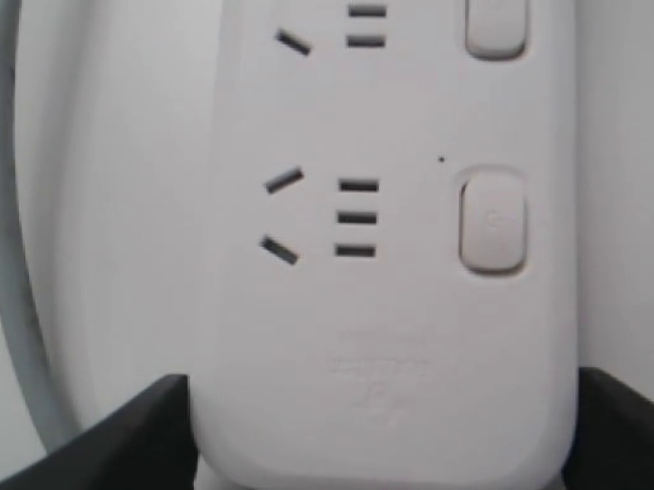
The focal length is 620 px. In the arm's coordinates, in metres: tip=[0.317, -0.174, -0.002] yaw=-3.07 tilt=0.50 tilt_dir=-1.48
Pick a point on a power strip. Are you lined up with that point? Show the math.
Power strip: pixel (383, 252)
Spot straight below the gripper: (382, 441)
Error right in the image ≈ 0.001 m
Error up in the image ≈ 0.035 m
Image right, in the arm's axes = (cos(yaw), sin(yaw)) = (cos(-3.07), sin(-3.07)) = (-0.997, -0.072)
Image up, in the arm's axes = (-sin(yaw), cos(yaw)) = (0.072, -0.997)
Move = error right * image right + error up * image up = 0.001 * (-0.997, -0.072) + 0.035 * (0.072, -0.997) = (0.002, -0.035) m
Goal = tip + move = (0.317, -0.174) + (0.002, -0.035) = (0.319, -0.209) m
Length of the move = sqrt(0.002^2 + (-0.035)^2) = 0.035 m
Lined up (within 0.02 m)? 0.035 >= 0.02, so no
